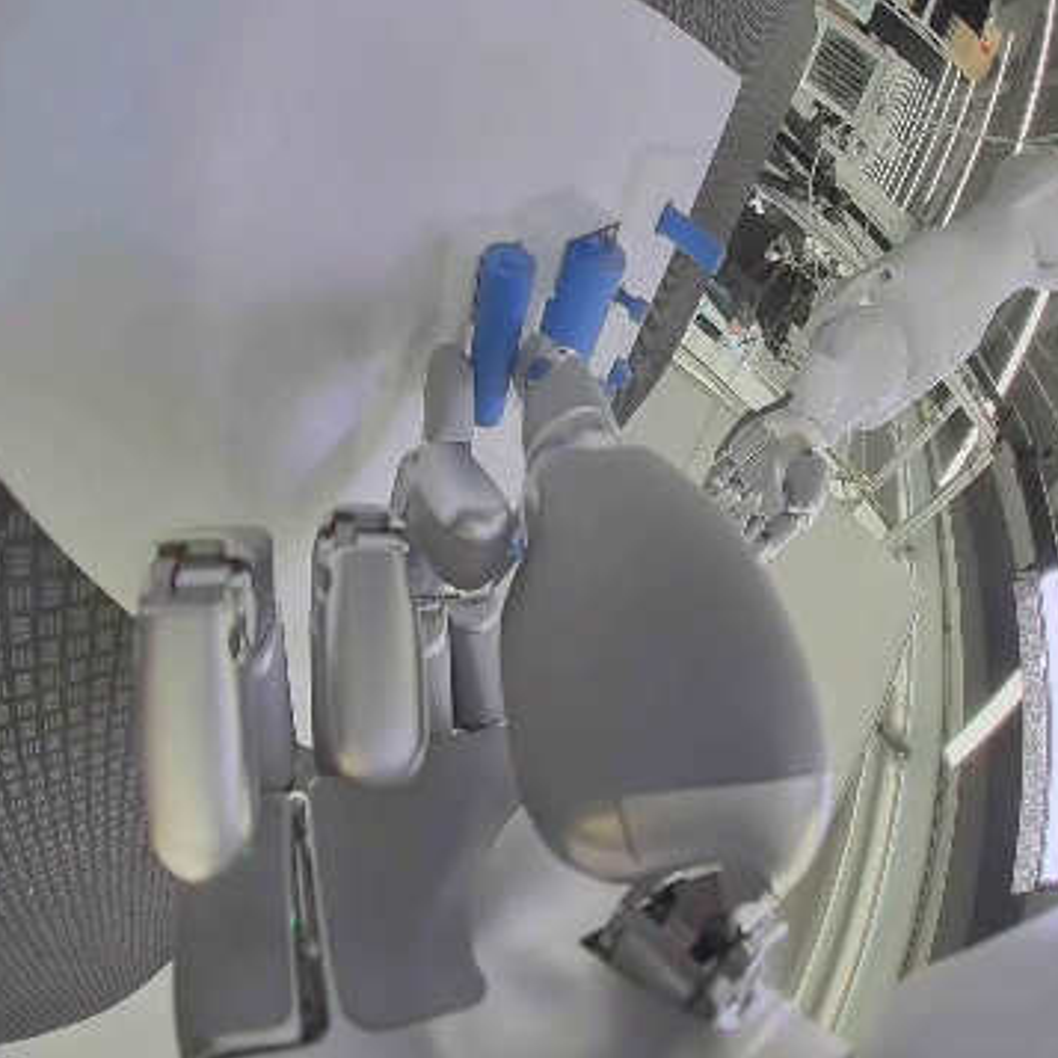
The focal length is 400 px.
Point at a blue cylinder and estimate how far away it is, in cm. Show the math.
Location: (588, 277)
Edges: (557, 283), (611, 301)
Size in the image = √((611 − 557)² + (301 − 283)²) = 57 px
Physical size ≈ 2.0 cm
Distance = focal length × physical size ÷ size in the image = 400 × 2.0 ÷ 57 = 14.0 cm
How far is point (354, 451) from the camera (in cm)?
12.6
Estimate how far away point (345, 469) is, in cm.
12.7
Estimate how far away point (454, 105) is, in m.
0.081
